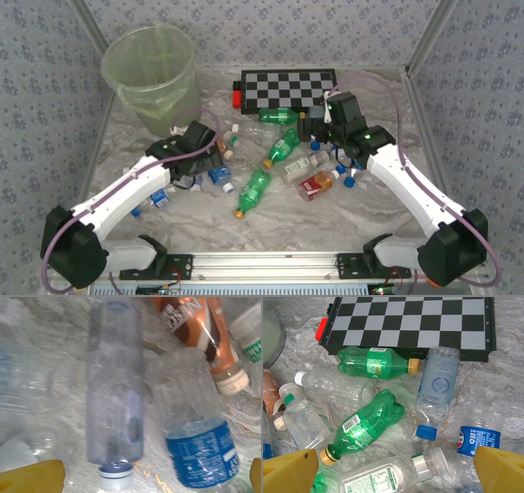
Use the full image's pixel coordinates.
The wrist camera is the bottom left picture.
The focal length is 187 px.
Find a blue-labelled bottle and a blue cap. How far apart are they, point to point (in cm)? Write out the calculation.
Blue-labelled bottle: at (201, 442), depth ≈ 15.4 cm
Blue cap: at (116, 470), depth ≈ 16.7 cm
Offset in the image plane ≈ 7.9 cm
Depth offset = 16.7 − 15.4 = 1.3 cm
Straight-line distance = √(offset in the image plane² + depth offset²) = √(7.9² + 1.3²) = 8.0 cm
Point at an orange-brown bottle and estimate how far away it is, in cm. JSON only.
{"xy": [199, 319], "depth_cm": 17.0}
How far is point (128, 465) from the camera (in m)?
0.173
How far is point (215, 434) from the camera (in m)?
0.156
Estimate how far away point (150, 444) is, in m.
0.213
